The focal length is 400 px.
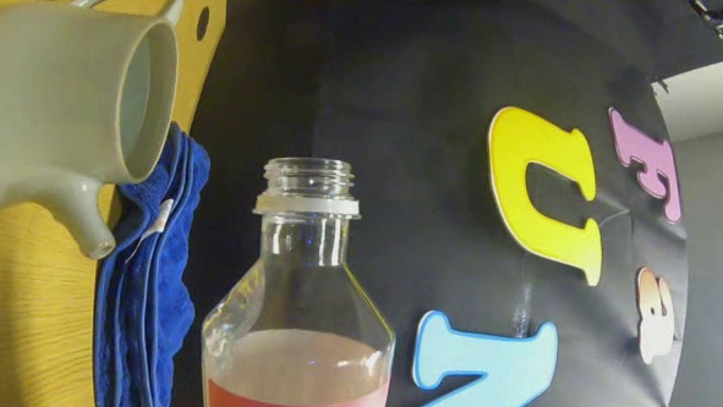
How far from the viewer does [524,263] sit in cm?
65.5

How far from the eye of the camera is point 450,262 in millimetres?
602

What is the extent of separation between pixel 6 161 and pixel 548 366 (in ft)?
2.65

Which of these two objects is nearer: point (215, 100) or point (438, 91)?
point (215, 100)

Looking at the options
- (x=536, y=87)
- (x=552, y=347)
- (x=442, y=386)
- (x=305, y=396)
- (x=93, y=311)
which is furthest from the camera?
(x=536, y=87)

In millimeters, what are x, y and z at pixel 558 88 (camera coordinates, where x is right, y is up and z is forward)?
(482, 344, 844)

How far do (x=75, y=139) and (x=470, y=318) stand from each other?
611 millimetres

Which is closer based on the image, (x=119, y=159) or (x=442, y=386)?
(x=119, y=159)

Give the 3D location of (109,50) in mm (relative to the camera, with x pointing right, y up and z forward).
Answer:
(-63, 53, 85)

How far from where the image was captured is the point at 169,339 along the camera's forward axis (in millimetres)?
335

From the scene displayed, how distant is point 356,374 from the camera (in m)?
0.10

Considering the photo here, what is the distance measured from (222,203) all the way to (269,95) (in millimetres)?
216

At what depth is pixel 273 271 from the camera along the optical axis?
0.11m

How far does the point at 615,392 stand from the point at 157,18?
1072mm

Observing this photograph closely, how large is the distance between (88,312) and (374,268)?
15.87 inches

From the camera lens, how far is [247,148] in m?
0.56

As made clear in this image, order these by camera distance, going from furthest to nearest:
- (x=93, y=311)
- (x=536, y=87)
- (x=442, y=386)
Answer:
(x=536, y=87)
(x=442, y=386)
(x=93, y=311)

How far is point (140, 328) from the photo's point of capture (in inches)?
10.00

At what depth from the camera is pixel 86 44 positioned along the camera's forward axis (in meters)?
0.08

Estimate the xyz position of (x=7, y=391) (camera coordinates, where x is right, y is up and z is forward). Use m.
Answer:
(-0.170, -0.092, 0.111)

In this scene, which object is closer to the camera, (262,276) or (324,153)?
(262,276)

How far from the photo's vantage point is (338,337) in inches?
3.87

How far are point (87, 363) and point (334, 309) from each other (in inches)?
9.59
